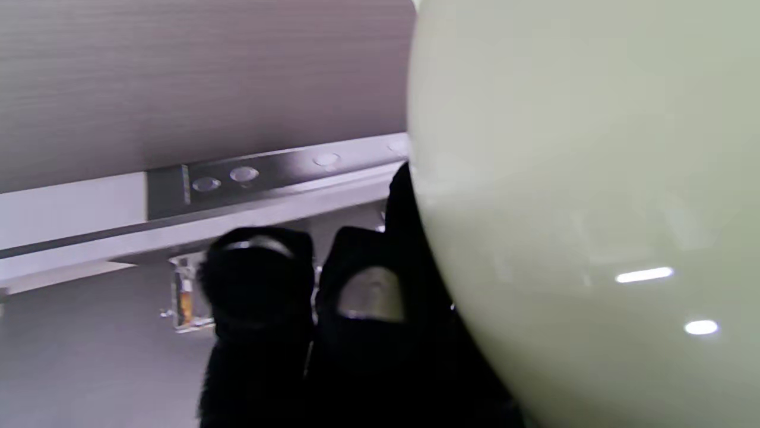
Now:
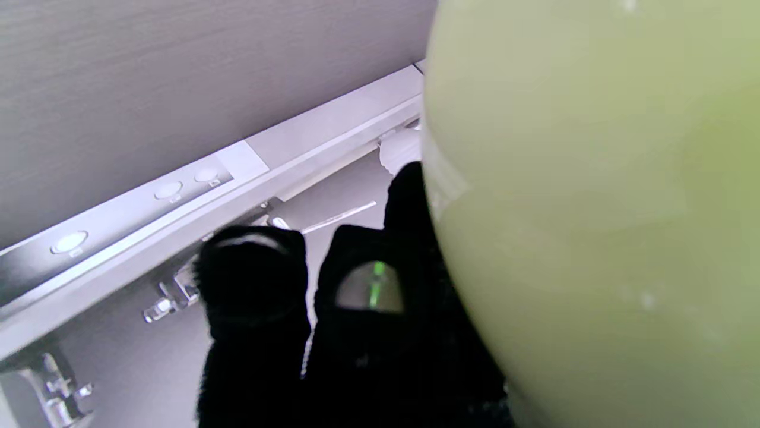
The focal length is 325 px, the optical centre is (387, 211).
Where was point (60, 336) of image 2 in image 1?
[305, 225]
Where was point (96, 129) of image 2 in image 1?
[406, 80]
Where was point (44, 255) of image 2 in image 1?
[306, 163]
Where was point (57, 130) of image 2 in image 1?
[393, 71]
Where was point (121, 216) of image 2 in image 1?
[361, 153]
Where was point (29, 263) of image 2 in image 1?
[296, 165]
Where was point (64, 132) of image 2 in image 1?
[393, 75]
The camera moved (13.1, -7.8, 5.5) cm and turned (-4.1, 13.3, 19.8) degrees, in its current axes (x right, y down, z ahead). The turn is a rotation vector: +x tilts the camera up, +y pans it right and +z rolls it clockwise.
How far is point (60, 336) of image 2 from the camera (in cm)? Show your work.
Same point in image 1: (305, 225)
Lens distortion: too large to triangulate
Estimated depth ≈ 29.3 cm
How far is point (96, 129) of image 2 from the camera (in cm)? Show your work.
Same point in image 1: (406, 80)
Lens distortion: small
With the camera's turn undone = (406, 80) rotated by (4.1, -13.3, -19.8) degrees = (278, 63)
Shift in x = 278 - 96 = 182 px
Pixels from centre = 278 - 387 = -109 px
Depth = (focal length · move right - pixels from centre · move ahead) / shift = (325 · 13.1 - (-109) · 5.5) / 182 = (4257.5 - (-599.5)) / 182 = 4857 / 182 = 26.7 cm
